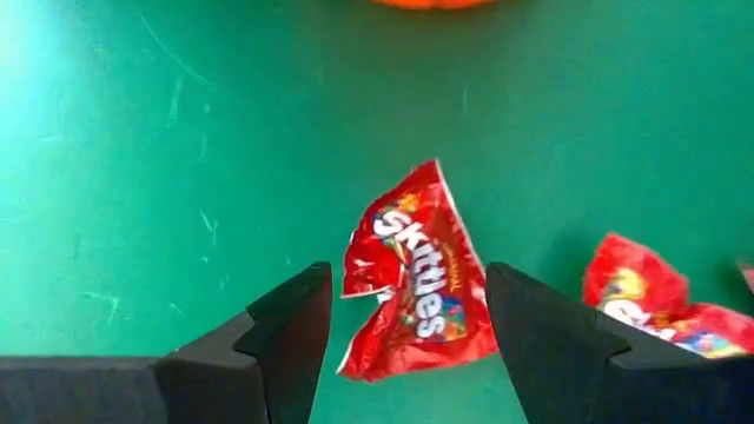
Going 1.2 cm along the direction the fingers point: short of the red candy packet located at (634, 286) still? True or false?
True
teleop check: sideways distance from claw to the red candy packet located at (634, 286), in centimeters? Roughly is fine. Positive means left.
-8
